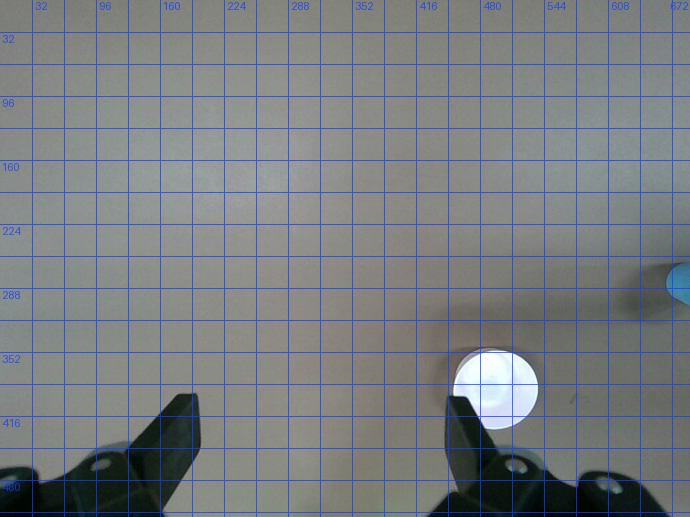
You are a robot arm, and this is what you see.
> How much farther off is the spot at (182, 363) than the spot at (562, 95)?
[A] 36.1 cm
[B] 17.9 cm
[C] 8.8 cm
C
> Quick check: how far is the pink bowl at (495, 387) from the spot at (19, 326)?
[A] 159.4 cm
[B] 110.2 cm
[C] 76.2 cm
C
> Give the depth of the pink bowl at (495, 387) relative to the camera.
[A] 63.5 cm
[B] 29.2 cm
A
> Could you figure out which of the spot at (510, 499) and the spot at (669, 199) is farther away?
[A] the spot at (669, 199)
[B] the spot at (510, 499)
A
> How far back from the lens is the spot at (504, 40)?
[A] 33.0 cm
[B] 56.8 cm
B
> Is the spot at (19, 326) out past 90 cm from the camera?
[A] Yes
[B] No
B
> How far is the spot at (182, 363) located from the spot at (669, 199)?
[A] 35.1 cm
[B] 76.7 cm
B
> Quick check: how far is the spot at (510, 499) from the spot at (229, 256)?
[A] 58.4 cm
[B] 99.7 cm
A
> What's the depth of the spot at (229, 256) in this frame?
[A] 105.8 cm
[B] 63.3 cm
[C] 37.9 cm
B
